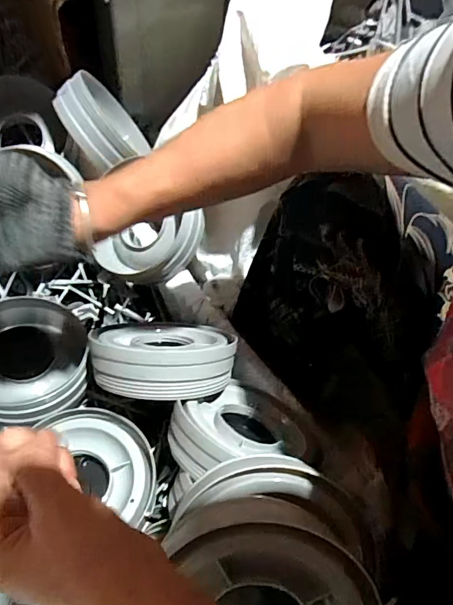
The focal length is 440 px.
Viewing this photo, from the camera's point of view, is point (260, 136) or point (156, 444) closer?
point (260, 136)

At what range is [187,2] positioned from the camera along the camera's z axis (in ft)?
3.176

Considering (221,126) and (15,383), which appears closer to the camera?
(221,126)

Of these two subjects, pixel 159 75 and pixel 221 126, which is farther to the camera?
pixel 159 75

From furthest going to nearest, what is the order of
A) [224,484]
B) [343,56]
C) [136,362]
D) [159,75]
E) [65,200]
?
[159,75] → [343,56] → [136,362] → [65,200] → [224,484]

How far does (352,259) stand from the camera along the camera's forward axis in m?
0.428

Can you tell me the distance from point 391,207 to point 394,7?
37.8 cm

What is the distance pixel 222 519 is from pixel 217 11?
1050 mm

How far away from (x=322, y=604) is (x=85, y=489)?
0.258m

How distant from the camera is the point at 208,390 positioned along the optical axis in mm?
433

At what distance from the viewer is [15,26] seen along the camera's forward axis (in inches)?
28.27

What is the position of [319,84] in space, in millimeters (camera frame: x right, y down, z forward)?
(63, -151, 351)

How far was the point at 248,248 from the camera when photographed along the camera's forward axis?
1.915ft

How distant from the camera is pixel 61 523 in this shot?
0.178 meters

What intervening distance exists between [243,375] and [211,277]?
0.157 metres

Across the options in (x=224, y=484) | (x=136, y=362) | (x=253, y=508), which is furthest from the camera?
(x=136, y=362)

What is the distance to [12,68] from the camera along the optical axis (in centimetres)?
75.3

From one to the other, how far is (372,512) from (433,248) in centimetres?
26.4

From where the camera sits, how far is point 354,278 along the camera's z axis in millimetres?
436

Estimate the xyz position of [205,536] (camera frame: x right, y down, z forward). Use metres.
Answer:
(-0.013, 0.149, 0.255)

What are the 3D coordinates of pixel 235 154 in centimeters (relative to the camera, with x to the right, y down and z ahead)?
(0.4, -11.0, 36.6)

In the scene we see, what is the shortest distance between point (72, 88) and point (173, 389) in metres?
0.464

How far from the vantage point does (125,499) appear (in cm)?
39.9
